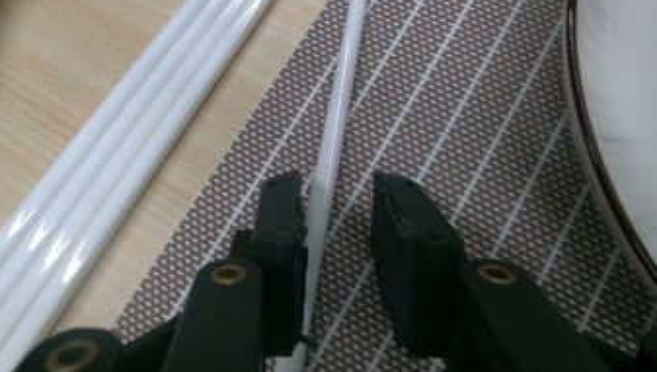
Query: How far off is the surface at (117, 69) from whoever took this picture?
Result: The surface at (117, 69) sits about 0.128m away.
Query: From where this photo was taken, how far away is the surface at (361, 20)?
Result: Somewhere near 0.127m.
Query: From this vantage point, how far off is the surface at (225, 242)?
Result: Approximately 0.114m.
